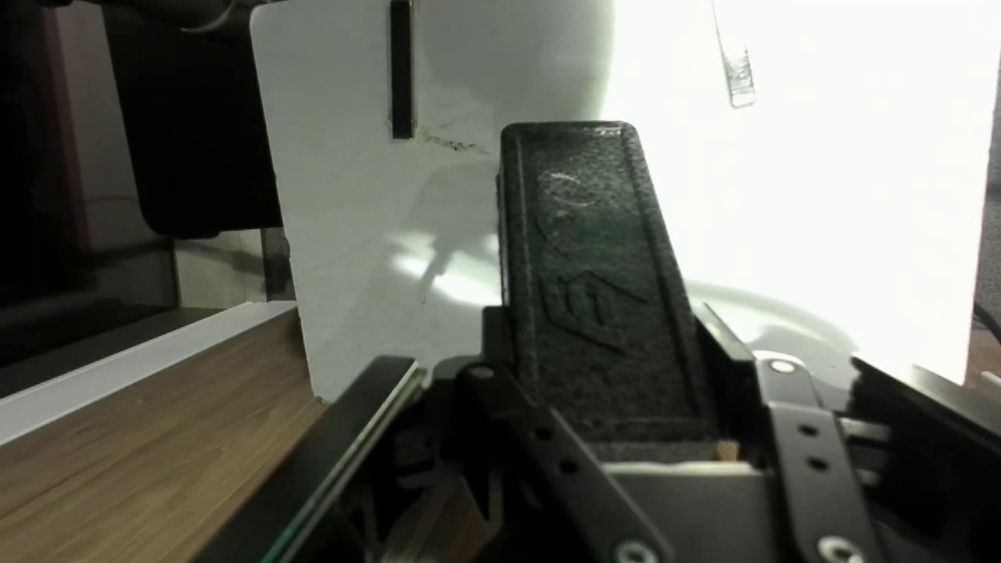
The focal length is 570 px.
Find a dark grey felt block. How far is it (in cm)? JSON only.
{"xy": [594, 227], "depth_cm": 17.2}
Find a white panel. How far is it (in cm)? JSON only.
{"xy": [360, 235], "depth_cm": 28.2}
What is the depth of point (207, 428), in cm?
63.9
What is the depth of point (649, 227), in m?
0.17
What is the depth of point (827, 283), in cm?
23.7
